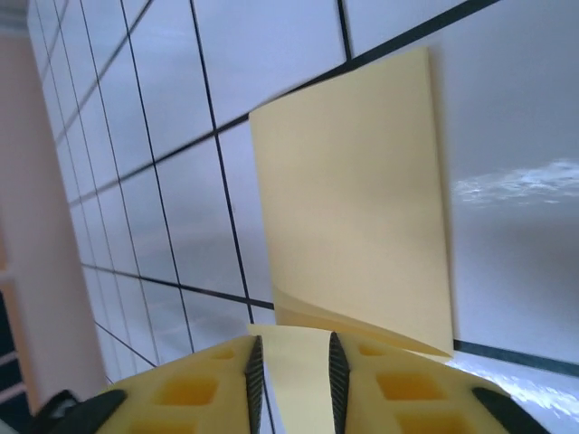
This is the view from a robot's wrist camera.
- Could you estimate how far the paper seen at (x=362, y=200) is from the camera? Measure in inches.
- 5.3 inches
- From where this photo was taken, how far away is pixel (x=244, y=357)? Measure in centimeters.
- 7.9 centimeters
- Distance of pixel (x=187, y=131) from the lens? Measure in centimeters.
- 22.9 centimeters
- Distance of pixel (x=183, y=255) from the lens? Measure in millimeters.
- 271 millimeters
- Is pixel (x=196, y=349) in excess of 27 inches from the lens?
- no
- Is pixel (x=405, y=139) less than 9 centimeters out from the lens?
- no
